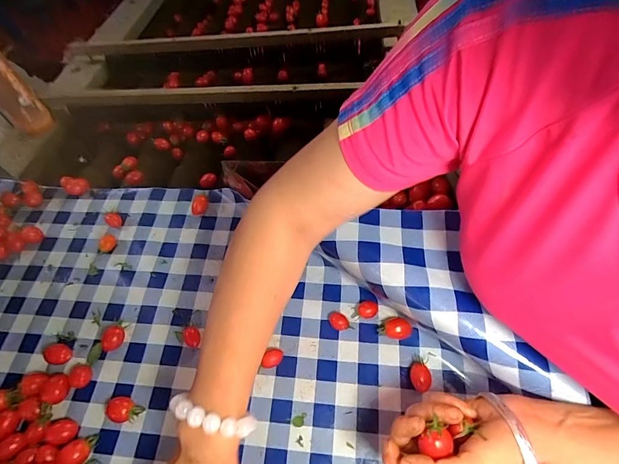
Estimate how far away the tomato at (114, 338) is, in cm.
45.0
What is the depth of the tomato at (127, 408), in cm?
40.7
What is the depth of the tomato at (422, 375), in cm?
40.3
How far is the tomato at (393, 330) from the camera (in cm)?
43.0
